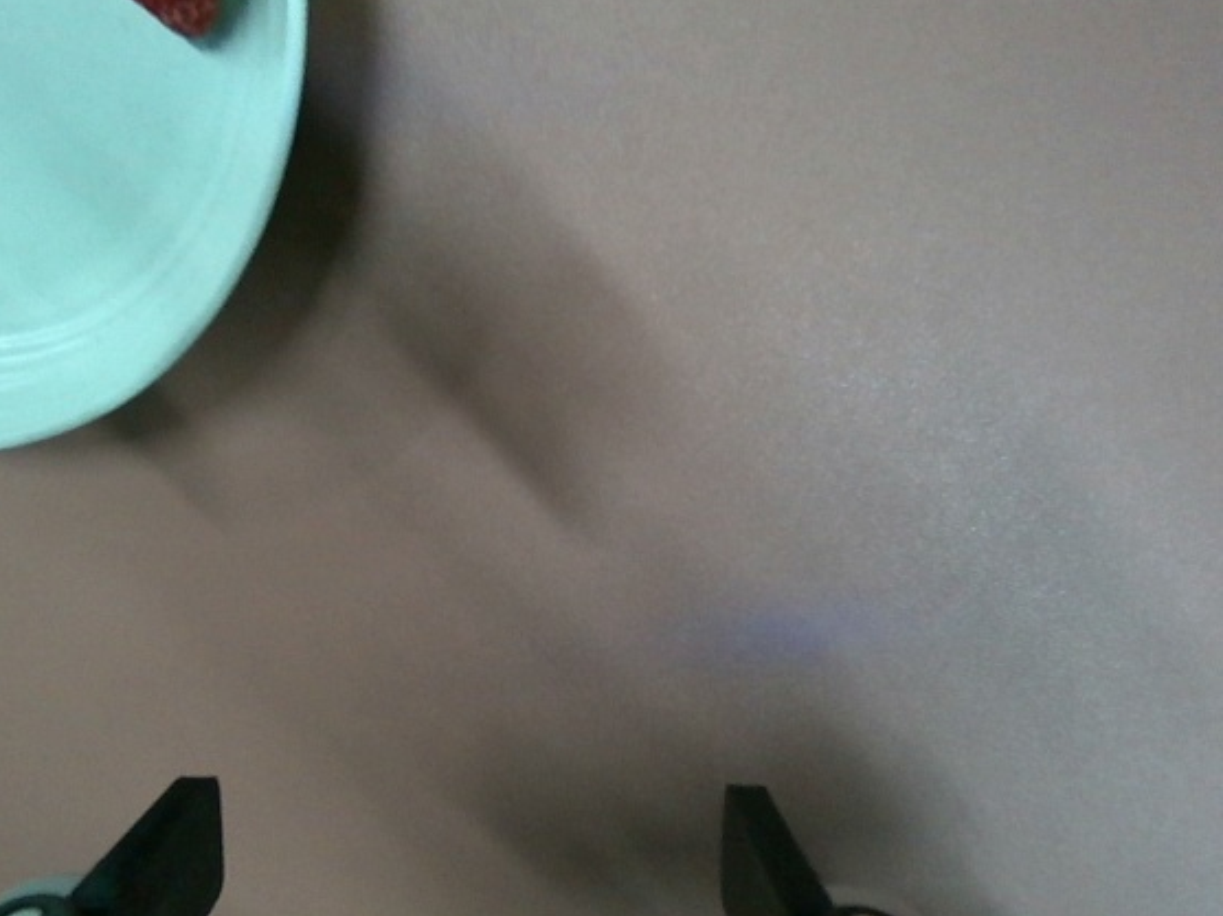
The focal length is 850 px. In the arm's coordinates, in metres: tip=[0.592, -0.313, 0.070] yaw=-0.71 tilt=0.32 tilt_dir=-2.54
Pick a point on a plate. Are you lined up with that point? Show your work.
Plate: pixel (49, 172)
Where the gripper would land: (511, 631)
Error right in the image ≈ -0.099 m
Error up in the image ≈ 0.120 m
Image right, in the arm's axes = (cos(yaw), sin(yaw)) = (cos(-0.71), sin(-0.71)) = (0.758, -0.652)
Image up, in the arm's axes = (-sin(yaw), cos(yaw)) = (0.652, 0.758)
Move = error right × image right + error up × image up = -0.099 × (0.758, -0.652) + 0.120 × (0.652, 0.758) = (0.003, 0.156) m
Target = tip + move = (0.592, -0.313) + (0.003, 0.156) = (0.595, -0.157) m
Length of the move = √(0.003² + 0.156²) = 0.156 m
Lined up (within 0.02 m)? 0.156 ≥ 0.02, so no
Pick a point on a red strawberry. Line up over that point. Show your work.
Red strawberry: pixel (176, 12)
Where the gripper would land: (511, 631)
Error right in the image ≈ -0.059 m
Error up in the image ≈ 0.148 m
Image right, in the arm's axes = (cos(yaw), sin(yaw)) = (cos(-0.71), sin(-0.71)) = (0.758, -0.652)
Image up, in the arm's axes = (-sin(yaw), cos(yaw)) = (0.652, 0.758)
Move = error right × image right + error up × image up = -0.059 × (0.758, -0.652) + 0.148 × (0.652, 0.758) = (0.052, 0.151) m
Target = tip + move = (0.592, -0.313) + (0.052, 0.151) = (0.644, -0.162) m
Length of the move = √(0.052² + 0.151²) = 0.160 m
Lined up to begin with (within 0.02 m)? 0.160 ≥ 0.02, so no
